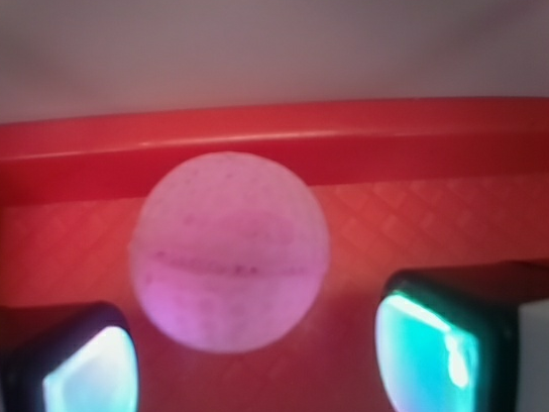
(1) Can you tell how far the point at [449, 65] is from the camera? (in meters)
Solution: 0.081 meters
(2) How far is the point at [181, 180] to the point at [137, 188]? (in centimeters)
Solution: 3.5 centimeters
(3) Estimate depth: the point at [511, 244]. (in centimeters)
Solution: 9.6 centimeters
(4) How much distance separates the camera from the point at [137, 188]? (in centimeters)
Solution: 9.0 centimeters
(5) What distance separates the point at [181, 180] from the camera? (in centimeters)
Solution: 6.1 centimeters
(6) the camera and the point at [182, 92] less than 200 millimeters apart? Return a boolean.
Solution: true
